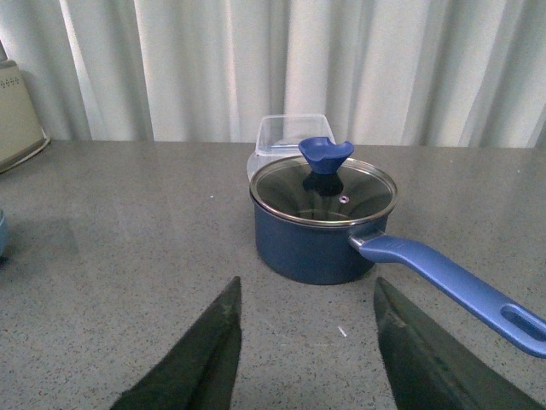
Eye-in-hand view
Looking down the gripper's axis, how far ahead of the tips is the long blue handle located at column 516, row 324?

7.0 centimeters

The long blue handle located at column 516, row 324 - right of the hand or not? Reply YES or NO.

YES

